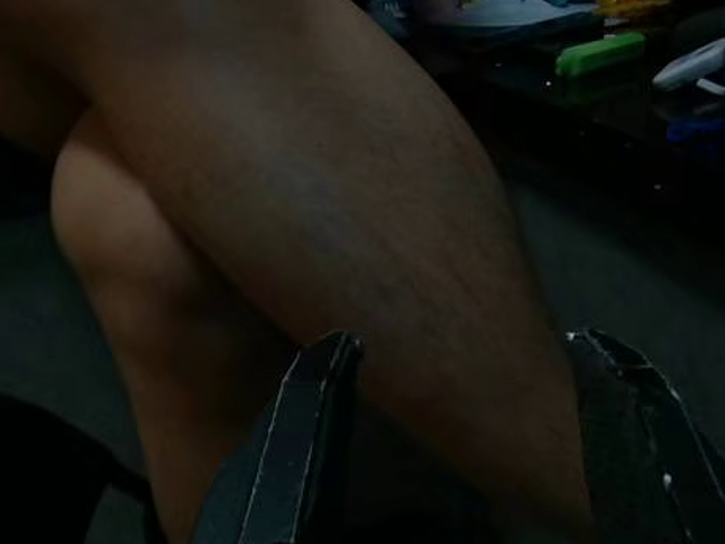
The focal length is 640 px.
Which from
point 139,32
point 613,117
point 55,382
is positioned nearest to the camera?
point 139,32

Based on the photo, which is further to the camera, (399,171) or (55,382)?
(55,382)

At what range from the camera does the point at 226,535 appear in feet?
0.226

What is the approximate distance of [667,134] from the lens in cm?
38.0

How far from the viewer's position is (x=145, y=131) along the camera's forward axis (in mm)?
211

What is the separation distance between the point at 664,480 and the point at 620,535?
0.046ft

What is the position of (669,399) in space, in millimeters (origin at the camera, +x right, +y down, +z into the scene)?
(40, 17, 81)

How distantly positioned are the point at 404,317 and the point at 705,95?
0.362m

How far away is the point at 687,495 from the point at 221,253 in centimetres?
17.2

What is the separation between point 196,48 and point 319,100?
40mm

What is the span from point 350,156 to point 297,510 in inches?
6.13

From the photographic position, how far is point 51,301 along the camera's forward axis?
1.984 feet

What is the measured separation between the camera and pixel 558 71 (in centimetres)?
54.4

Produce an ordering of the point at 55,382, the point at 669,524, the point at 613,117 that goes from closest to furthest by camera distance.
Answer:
the point at 669,524 → the point at 613,117 → the point at 55,382

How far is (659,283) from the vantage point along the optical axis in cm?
43.5

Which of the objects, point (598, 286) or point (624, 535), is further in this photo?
point (598, 286)

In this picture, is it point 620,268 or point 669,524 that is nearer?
point 669,524

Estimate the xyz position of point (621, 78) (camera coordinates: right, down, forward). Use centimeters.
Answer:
(21.7, -16.2, 52.0)

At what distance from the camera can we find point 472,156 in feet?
0.758

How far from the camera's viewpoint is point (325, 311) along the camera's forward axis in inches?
8.33

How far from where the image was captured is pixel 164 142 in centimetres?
20.9

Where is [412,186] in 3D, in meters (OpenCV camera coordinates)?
(0.017, -0.029, 0.216)

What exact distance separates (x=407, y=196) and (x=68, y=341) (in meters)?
0.512
